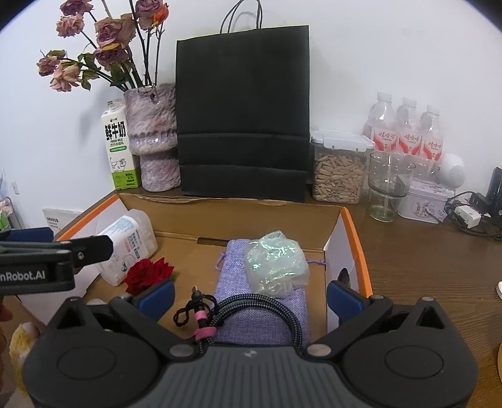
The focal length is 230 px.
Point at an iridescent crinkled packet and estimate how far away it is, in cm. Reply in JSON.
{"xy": [276, 262], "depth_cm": 21.0}
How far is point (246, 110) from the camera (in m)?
0.370
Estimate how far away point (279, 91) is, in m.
0.336
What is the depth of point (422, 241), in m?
0.312
